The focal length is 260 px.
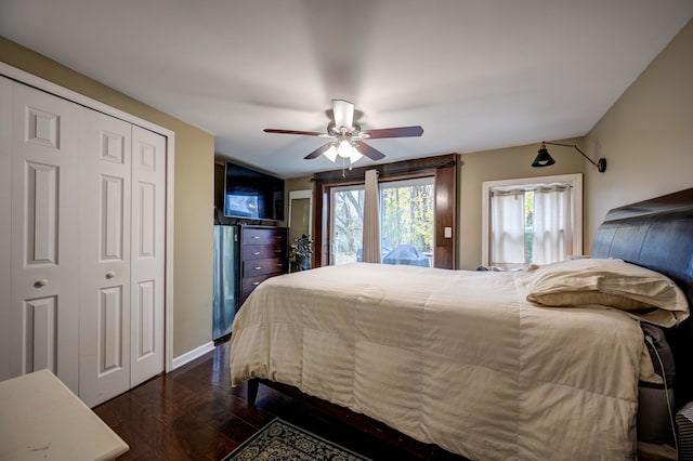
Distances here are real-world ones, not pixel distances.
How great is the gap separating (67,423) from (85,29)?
187cm

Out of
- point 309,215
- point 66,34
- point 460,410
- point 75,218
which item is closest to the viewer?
point 460,410

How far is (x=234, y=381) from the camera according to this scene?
1.80 m

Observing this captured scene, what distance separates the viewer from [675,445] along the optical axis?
0.88m

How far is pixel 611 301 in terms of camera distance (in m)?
1.09

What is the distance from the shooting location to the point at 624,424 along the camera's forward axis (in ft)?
2.89

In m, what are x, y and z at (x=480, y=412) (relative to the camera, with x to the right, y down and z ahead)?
(0.56, 0.77, 1.10)

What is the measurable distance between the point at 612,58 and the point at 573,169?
1.53 metres

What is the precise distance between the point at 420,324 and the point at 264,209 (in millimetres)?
3549

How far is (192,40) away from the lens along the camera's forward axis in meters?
1.45

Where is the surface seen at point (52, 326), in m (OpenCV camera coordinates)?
(-1.92, 0.63, 1.70)

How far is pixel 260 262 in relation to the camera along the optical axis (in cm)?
394

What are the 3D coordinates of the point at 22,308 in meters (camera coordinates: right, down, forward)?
(-1.96, 0.47, 1.57)

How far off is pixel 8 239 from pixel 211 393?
1.63m

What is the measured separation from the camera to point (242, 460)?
1426 millimetres

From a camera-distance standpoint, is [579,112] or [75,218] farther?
[579,112]

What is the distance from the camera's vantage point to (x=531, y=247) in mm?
2969

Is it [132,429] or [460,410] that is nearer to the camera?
[460,410]

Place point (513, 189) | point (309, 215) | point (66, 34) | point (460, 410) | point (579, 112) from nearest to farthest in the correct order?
point (460, 410) < point (66, 34) < point (579, 112) < point (513, 189) < point (309, 215)

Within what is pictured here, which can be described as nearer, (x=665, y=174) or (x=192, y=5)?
(x=192, y=5)

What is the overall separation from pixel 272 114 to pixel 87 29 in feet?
3.87

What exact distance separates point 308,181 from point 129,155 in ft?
9.15

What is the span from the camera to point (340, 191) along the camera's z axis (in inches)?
175
